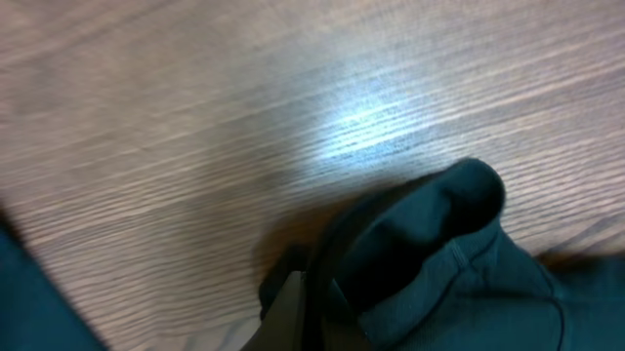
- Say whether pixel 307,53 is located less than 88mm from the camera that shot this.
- no
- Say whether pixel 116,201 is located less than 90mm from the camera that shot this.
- no
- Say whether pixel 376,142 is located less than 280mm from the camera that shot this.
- yes
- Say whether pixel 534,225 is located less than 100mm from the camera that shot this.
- no
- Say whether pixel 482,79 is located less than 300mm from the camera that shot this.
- yes
